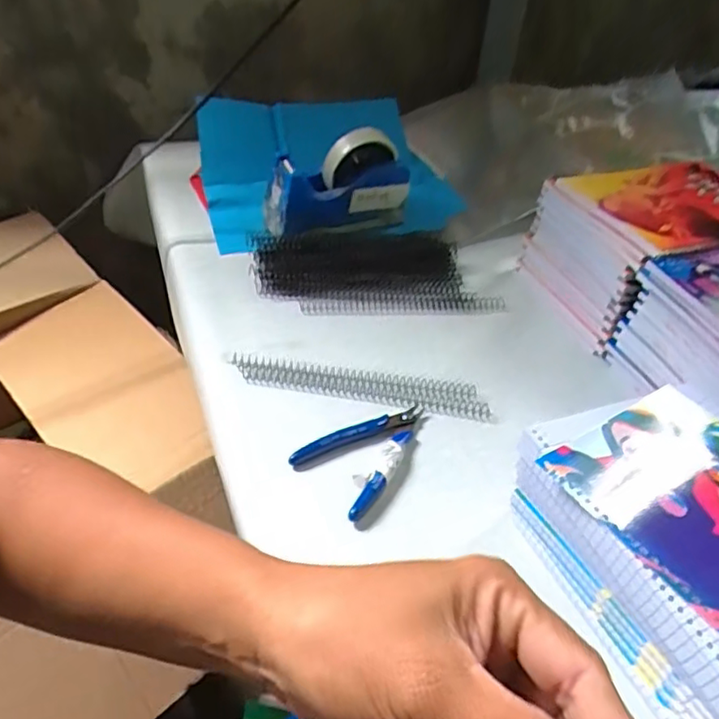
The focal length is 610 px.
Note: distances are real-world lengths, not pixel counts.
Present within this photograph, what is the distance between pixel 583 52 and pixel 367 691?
3.938ft

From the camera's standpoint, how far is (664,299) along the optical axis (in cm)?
51.4

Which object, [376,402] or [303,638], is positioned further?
[376,402]

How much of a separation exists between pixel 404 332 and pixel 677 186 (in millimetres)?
322

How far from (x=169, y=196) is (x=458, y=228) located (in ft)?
1.25

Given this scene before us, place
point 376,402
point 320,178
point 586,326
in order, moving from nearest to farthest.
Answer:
point 376,402
point 586,326
point 320,178

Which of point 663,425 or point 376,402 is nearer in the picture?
point 663,425

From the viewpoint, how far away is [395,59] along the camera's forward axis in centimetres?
108.3

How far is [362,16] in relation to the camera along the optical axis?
2.978 feet

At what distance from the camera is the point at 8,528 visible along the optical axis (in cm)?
26.3

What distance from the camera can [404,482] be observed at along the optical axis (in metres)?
0.46

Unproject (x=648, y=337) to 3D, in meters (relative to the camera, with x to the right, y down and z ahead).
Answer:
(0.256, -0.019, 0.542)

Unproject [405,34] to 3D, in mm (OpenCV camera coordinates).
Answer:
(77, -549, 1033)

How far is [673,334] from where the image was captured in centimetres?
50.9

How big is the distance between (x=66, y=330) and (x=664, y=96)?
821 mm

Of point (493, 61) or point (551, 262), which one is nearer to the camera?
point (551, 262)

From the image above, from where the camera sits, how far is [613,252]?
1.802ft

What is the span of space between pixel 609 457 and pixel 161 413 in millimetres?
463

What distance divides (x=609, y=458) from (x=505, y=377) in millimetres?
188

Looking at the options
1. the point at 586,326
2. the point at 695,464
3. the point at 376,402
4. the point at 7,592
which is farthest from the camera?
the point at 586,326

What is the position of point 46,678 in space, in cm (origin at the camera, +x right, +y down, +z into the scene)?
(-25.2, 25.7, 49.4)

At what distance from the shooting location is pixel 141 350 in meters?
0.71

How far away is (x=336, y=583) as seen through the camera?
203 millimetres
